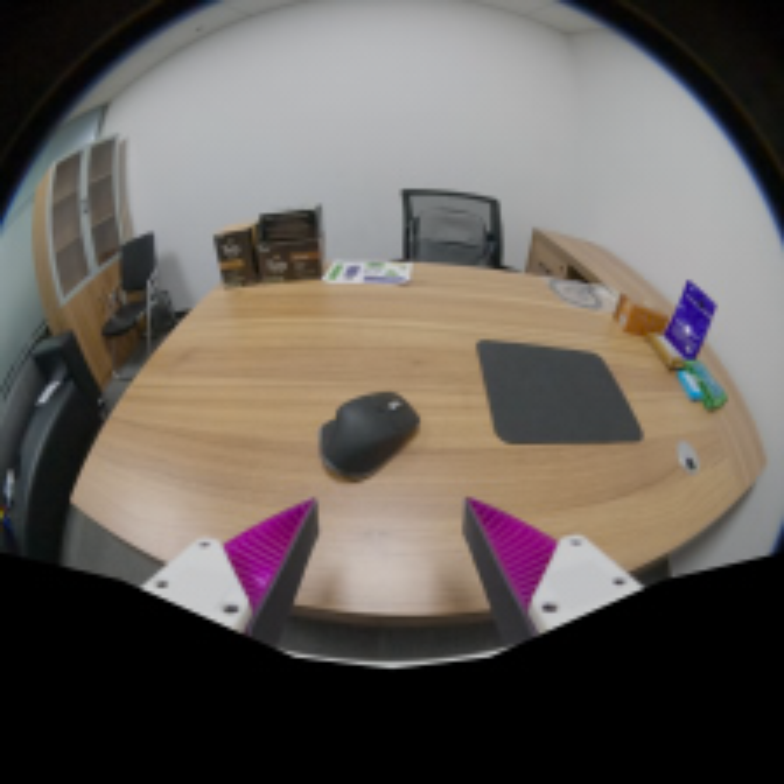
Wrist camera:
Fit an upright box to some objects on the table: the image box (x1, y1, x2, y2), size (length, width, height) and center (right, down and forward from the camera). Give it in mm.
black computer mouse: [322, 392, 420, 480], [107, 65, 50], [-23, 44, 315] mm

